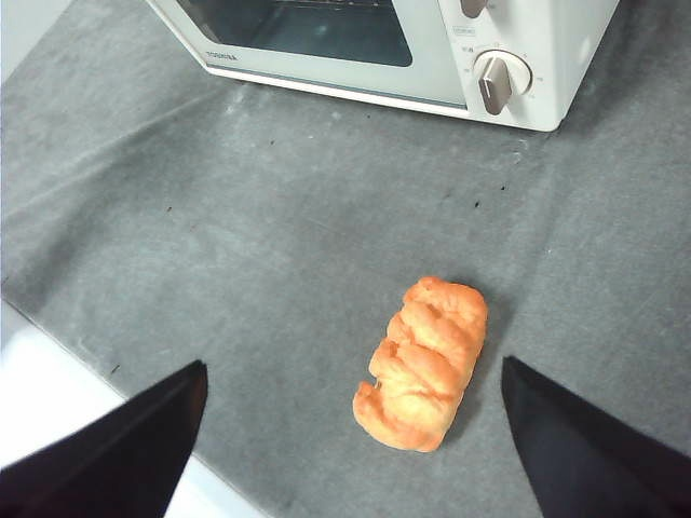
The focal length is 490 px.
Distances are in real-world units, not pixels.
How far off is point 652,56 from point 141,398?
40.7 cm

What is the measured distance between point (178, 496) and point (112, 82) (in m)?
0.521

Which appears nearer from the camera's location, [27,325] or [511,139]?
[511,139]

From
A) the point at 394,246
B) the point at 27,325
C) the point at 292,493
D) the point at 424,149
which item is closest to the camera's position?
the point at 292,493

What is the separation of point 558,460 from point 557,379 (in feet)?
0.704

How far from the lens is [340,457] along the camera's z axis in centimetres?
31.7

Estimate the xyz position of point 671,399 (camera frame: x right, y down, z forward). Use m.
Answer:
(0.172, 0.077, 0.265)

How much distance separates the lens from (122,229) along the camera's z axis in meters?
0.498

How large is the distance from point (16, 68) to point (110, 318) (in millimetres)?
564

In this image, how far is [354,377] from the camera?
1.106ft

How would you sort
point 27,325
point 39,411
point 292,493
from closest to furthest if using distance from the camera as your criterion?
point 292,493, point 39,411, point 27,325

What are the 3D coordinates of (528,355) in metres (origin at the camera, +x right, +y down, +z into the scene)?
(0.108, 0.061, 0.302)

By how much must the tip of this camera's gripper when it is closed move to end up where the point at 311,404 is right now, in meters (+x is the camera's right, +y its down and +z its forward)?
(-0.031, 0.073, 0.217)

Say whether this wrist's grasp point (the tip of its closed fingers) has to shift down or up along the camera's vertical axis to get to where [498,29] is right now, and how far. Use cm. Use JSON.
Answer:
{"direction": "up", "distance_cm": 15.5}

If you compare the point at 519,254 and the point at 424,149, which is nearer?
the point at 519,254

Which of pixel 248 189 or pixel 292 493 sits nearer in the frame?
pixel 292 493

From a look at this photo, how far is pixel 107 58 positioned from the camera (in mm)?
662

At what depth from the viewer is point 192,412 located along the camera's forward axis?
0.112m

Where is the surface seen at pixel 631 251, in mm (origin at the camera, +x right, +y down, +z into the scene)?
(173, -3, 305)

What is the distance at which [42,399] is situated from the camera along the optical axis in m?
0.437

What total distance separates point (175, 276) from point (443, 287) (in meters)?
0.257

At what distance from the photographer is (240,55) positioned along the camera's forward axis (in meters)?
0.459

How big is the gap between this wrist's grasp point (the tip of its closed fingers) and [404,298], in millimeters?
202

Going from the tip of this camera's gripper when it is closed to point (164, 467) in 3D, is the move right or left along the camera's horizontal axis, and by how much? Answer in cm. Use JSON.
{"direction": "left", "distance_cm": 4.0}

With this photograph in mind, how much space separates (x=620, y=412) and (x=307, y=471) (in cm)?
19.3

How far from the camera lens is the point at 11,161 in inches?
25.28

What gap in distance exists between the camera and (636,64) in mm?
359
